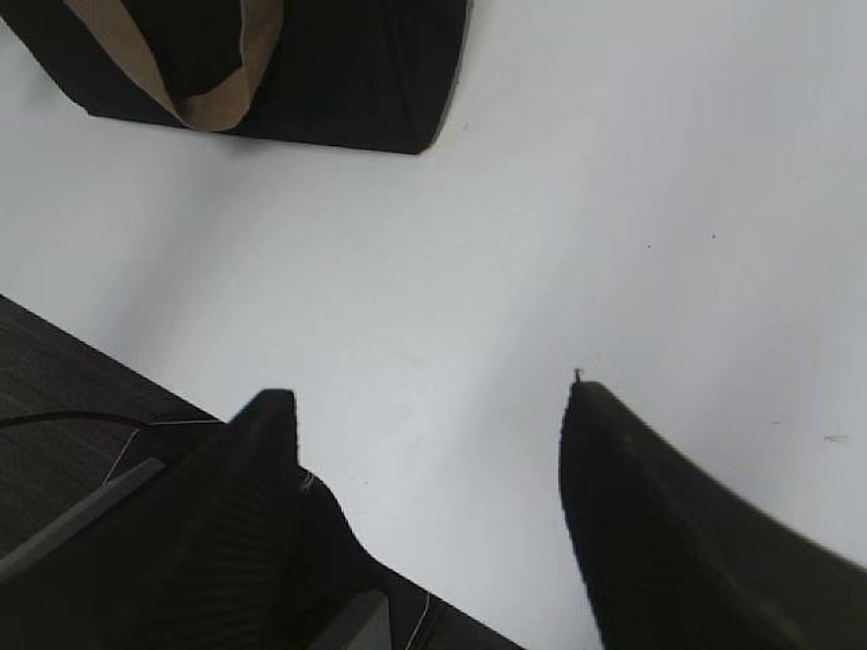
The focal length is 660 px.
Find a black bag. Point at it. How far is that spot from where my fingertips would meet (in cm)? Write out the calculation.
Where the fingertips would meet: at (430, 439), depth ≈ 12.1 cm
Black bag: at (359, 73), depth ≈ 35.7 cm
Ahead = object depth - fingertip depth = 35.7 - 12.1 = 23.6 cm
Right of the fingertips ≈ -4.0 cm
Down from the fingertips ≈ -14.7 cm
Straight-line distance = √(ahead² + right² + down²) = √(23.6² + (-4.0)² + (-14.7)²) = 28.1 cm
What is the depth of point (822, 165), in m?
0.404
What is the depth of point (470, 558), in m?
0.393
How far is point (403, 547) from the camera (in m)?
0.399
